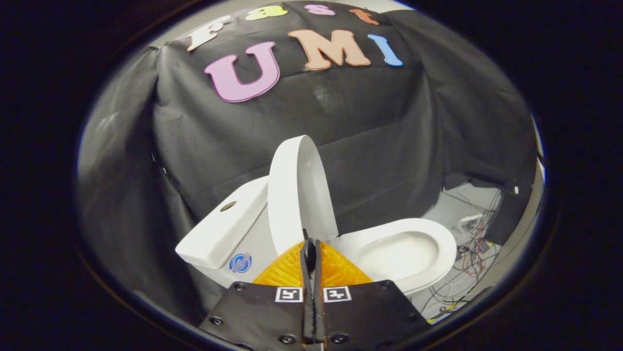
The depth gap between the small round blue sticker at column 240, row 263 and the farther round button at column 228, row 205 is 5.1in.
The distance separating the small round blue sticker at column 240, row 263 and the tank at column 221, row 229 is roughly 2.8in.
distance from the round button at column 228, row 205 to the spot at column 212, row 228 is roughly 4.4in
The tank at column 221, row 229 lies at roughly 8.6in from the camera.
